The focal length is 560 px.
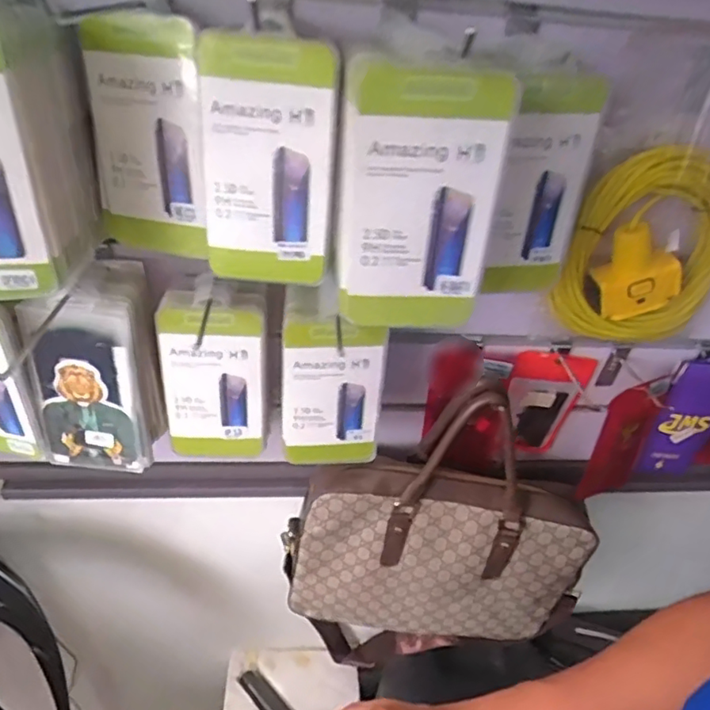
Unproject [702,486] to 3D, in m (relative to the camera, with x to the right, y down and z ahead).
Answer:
(0.498, 0.189, 0.808)

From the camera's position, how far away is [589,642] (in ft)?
3.272

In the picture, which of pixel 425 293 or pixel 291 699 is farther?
pixel 291 699

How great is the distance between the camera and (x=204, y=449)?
1.845 feet

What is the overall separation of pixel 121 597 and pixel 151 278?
64.1 centimetres

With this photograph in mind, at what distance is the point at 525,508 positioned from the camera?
640 mm

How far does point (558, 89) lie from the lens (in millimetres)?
425

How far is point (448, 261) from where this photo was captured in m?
0.374

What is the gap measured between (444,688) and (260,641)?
1.117ft

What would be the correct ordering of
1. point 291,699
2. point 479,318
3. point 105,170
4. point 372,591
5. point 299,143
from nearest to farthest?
1. point 299,143
2. point 105,170
3. point 479,318
4. point 372,591
5. point 291,699

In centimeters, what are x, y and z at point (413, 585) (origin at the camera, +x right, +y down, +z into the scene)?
(7.3, 29.0, 70.7)

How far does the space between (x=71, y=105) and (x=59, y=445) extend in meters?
0.305

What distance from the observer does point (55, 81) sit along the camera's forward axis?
1.257 ft

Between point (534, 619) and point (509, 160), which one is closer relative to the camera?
point (509, 160)

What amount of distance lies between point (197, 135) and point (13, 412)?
308mm

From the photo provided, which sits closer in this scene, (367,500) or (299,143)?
(299,143)

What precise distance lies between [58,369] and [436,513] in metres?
0.422

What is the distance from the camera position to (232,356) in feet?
1.658

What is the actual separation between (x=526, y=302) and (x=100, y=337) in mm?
402

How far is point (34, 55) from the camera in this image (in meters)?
0.351

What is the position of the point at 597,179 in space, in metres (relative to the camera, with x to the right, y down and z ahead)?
(0.201, -0.146, 0.468)

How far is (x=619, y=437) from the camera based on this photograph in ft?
2.032

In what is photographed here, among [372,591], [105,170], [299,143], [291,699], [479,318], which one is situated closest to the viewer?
[299,143]
